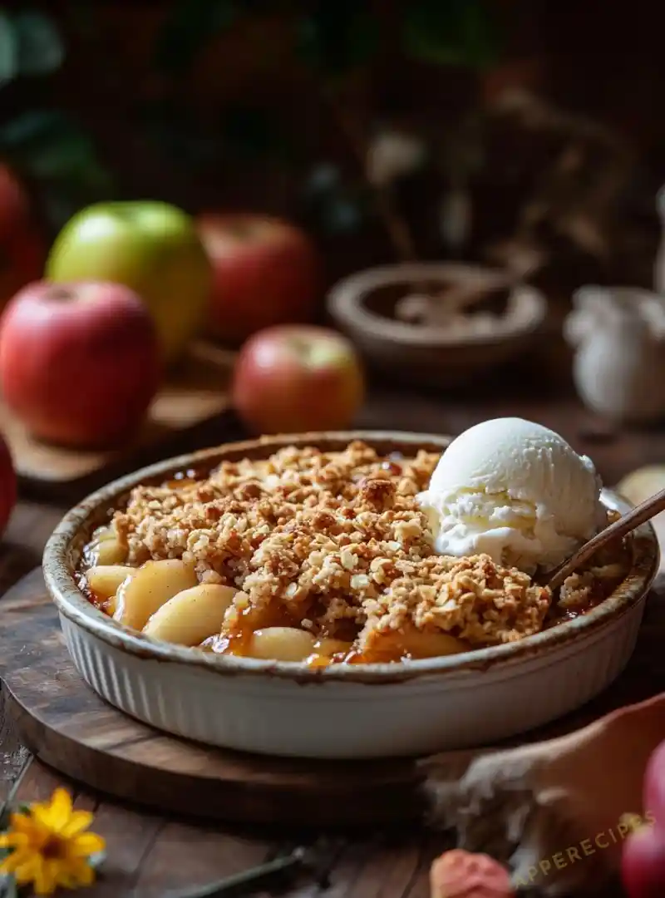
Would the red apple at column 297, row 380 be more than 40 cm from the camera in this shot? Answer yes or no.
Yes
What is the direct line distance between the scoop of vanilla ice cream at column 514, row 495 and the red apple at column 297, row 380?
Roughly 29.6 cm.
Range to the oat crumble crust at column 329, row 550?
68.5 cm from the camera.
Which sits further from the lens, the white ceramic baking dish at column 340, row 692 or the small wooden bowl at column 431, row 343?
The more distant is the small wooden bowl.
In this picture, how far from the camera is the scoop of vanilla ice cream at column 514, row 495?
Maybe 69.7 cm.
I wonder if the green apple at column 141, row 261 is further away from the camera than the point at column 298, row 77. Answer yes or no.
No
depth of the point at column 499, row 456
The camera is 70.2 cm from the point at column 499, row 456.
